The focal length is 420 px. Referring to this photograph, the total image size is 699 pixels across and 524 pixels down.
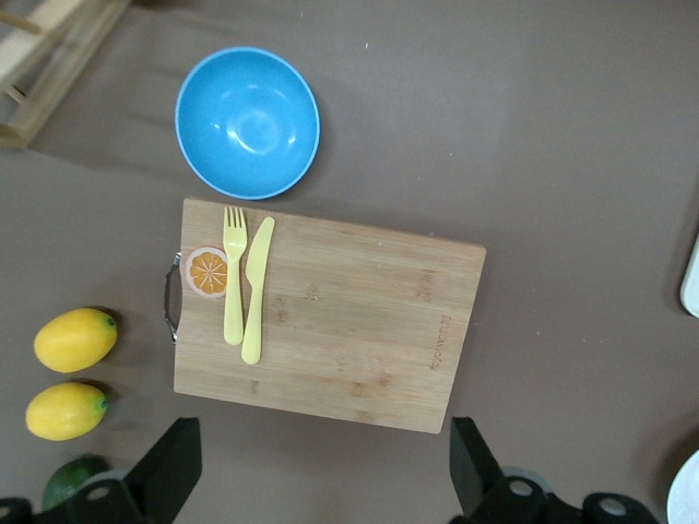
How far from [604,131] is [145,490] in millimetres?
492

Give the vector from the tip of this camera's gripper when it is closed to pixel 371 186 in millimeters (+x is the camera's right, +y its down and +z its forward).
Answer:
(30, -148, 288)

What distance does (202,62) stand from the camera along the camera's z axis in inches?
14.67

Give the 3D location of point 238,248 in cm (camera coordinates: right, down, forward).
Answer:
(-12.3, -2.0, 45.4)

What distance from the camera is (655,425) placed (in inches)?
20.44

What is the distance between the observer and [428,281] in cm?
46.4

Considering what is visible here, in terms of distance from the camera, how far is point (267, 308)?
477mm

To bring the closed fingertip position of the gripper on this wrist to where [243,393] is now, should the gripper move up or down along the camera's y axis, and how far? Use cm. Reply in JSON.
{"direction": "down", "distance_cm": 9.0}

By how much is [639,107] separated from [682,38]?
6.8 cm

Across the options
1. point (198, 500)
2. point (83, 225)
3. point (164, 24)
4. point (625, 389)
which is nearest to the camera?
point (164, 24)

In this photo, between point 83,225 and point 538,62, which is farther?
point 83,225

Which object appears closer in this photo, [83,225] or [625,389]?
[83,225]

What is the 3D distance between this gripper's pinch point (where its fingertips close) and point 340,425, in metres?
0.39

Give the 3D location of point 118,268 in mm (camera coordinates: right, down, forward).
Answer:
(-269, 2, 482)

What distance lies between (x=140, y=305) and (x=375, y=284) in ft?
0.91

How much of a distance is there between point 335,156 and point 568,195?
25.2 cm

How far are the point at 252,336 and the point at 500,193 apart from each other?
316 mm

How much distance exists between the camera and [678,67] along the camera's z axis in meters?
0.42

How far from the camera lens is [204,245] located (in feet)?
1.50

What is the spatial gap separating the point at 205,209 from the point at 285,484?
1.211ft

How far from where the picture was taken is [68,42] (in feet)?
1.32

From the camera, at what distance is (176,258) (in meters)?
0.47

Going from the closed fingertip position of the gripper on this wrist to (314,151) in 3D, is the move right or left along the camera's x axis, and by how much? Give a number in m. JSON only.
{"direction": "left", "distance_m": 0.026}

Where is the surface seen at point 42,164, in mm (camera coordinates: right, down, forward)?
(-336, -111, 453)

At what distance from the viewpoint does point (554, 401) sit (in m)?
0.51

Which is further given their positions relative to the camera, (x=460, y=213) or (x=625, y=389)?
(x=625, y=389)

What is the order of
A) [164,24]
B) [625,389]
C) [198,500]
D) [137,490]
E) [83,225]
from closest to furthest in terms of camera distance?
1. [137,490]
2. [164,24]
3. [83,225]
4. [625,389]
5. [198,500]
